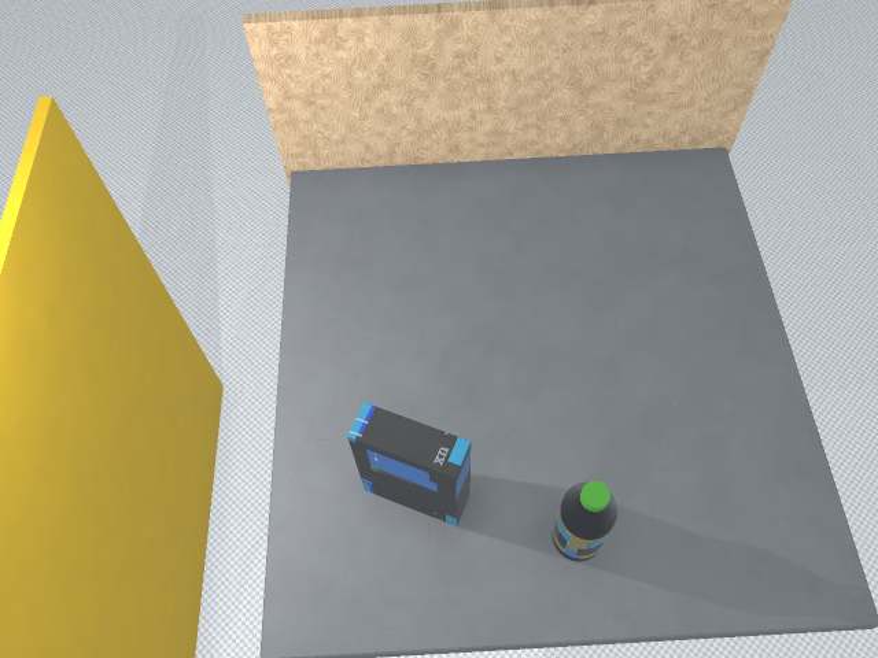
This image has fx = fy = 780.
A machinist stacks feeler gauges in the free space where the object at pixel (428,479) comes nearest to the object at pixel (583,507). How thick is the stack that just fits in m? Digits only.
0.11
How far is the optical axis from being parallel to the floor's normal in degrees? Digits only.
31
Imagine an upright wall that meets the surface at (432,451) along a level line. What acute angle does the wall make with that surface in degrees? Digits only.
90
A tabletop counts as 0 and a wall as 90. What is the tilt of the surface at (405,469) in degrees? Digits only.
90
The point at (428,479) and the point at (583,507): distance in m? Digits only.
0.17
